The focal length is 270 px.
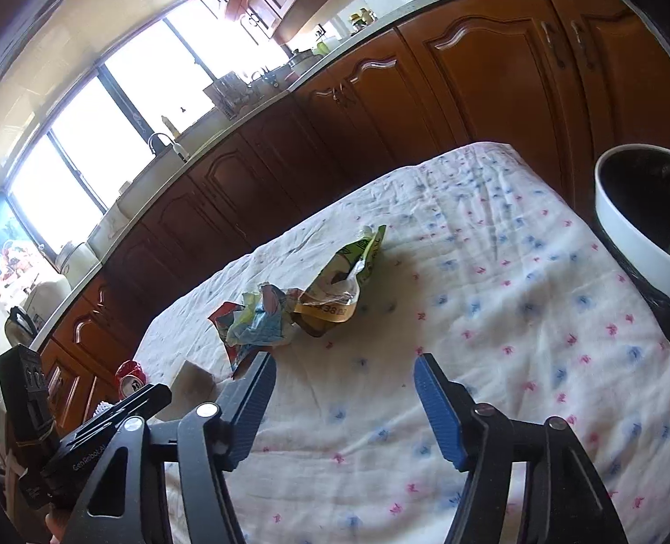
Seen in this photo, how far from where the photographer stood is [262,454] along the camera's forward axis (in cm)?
16.8

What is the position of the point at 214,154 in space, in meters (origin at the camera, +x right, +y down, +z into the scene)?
(-0.606, -0.594, 1.176)

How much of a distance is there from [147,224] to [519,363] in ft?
4.924

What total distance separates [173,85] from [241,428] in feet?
7.206

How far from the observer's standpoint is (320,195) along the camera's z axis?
1.495 m

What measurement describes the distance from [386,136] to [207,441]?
110.4 cm

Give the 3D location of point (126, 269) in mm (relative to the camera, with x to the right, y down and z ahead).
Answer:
(-1128, -30, 1145)

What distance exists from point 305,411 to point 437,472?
10.7 cm

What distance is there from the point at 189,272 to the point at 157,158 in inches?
34.25

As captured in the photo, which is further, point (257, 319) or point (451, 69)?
point (451, 69)

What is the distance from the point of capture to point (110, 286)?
1083 mm

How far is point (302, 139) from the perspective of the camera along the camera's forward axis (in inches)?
52.63

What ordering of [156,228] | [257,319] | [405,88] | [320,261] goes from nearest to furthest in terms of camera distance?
[257,319]
[320,261]
[405,88]
[156,228]

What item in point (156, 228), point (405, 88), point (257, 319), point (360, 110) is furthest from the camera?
point (156, 228)

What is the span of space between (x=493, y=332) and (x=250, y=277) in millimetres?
343

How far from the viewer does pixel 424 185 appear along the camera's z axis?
12.04 inches

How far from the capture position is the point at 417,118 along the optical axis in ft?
2.501

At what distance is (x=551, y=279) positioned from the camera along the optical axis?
0.134m

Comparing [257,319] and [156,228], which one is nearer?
[257,319]

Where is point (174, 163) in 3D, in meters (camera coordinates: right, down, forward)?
(-1.053, -0.727, 1.453)

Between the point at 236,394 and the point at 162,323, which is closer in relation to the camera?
the point at 236,394

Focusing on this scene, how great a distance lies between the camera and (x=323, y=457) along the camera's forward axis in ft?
0.474

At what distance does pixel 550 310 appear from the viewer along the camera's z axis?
0.410ft
